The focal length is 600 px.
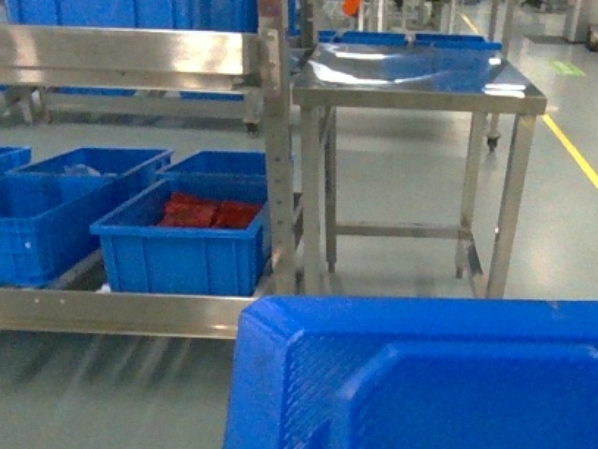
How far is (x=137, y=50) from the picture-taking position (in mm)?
1113

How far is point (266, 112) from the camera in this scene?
127.0 centimetres

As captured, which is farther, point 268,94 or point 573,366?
point 268,94

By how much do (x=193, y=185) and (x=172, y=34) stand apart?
28.12 inches

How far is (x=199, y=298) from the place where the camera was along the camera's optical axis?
1.346 meters

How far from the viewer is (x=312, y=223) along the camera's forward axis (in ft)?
4.756

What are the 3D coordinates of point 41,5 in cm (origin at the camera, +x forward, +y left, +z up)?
(112.1, 43.4, 37.2)

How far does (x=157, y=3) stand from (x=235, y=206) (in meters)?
0.685

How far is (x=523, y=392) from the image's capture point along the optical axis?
0.202 feet

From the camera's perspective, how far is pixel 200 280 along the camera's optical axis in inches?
53.48

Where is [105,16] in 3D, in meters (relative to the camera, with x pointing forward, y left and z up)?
(1.115, 0.329, 0.356)

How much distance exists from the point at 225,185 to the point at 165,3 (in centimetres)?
70.3

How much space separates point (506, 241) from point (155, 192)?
0.939m

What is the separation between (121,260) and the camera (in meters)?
1.368

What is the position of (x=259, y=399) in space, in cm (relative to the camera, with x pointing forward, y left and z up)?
(6.9, 0.5, -2.1)

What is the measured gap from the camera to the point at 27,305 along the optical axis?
1.399m

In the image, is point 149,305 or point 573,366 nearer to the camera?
point 573,366

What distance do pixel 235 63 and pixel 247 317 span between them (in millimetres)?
1076

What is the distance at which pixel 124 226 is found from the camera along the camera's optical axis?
133.7cm

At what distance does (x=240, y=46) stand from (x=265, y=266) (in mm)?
567
